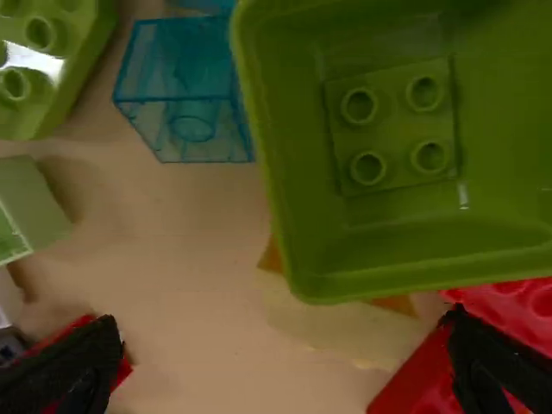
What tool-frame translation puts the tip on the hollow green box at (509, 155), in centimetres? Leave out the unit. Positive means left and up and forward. [-5.3, 4.9, 0.7]
